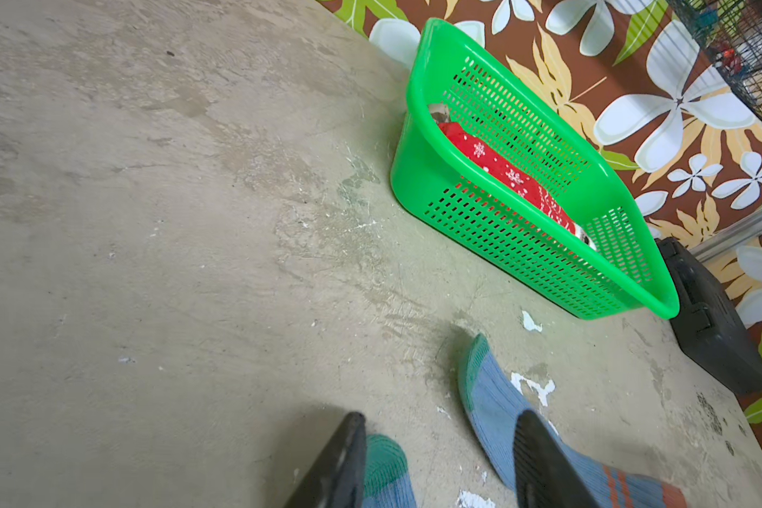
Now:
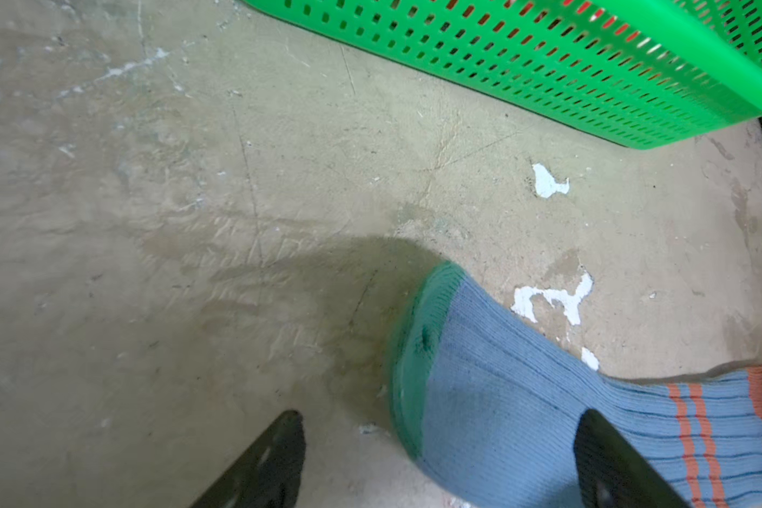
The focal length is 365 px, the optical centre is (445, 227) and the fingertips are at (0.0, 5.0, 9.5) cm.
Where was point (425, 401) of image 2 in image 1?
[472, 405]
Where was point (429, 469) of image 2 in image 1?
[475, 441]
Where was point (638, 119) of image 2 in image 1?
[579, 296]
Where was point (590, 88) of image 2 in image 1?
[553, 273]
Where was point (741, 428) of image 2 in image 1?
out of view
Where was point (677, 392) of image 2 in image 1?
[608, 470]
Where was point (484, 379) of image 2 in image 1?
[496, 408]
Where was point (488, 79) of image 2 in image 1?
[503, 260]
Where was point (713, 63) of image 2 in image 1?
[610, 273]
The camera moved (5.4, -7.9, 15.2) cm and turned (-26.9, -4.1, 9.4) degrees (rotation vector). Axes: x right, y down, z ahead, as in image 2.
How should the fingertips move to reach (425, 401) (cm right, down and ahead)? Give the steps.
Match in image 1: (472, 405)
Lens distortion: small
With the camera's turn undone = (472, 405) rotated by (26.9, 4.1, -9.4) degrees = (508, 215)
Disparity in y = 215 - 401 = -186 px
Pixels from centre = 215 - 227 = -12 px
Depth = (focal length × move down - pixels from centre × move ahead) / disparity = (365 × (-7.9) - (-12) × 15.2) / (-186) = (-2883.5 - (-182.4)) / (-186) = -2701.1 / (-186) = 14.5 cm
Right of the camera ≈ -0.8 cm
Down from the camera ≈ 6.5 cm
From the fingertips = (right, down, depth) - fingertips = (-0.8, 6.5, 14.5) - (0.0, 5.0, 9.5) = (-0.8, 1.5, 5.0) cm
Would closing now pinch that exact spot? no
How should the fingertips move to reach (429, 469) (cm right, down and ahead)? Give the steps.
Match in image 1: (475, 441)
Lens distortion: small
With the camera's turn undone = (475, 441) rotated by (26.9, 4.1, -9.4) degrees = (513, 242)
Disparity in y = 242 - 469 = -227 px
Pixels from centre = 242 - 227 = 15 px
Depth = (focal length × move down - pixels from centre × move ahead) / disparity = (365 × (-7.9) - 15 × 15.2) / (-227) = (-2883.5 - 228) / (-227) = -3111.5 / (-227) = 13.7 cm
Right of the camera ≈ -0.6 cm
Down from the camera ≈ 8.5 cm
From the fingertips = (right, down, depth) - fingertips = (-0.6, 8.5, 13.7) - (0.0, 5.0, 9.5) = (-0.6, 3.5, 4.2) cm
Would closing now pinch that exact spot? no
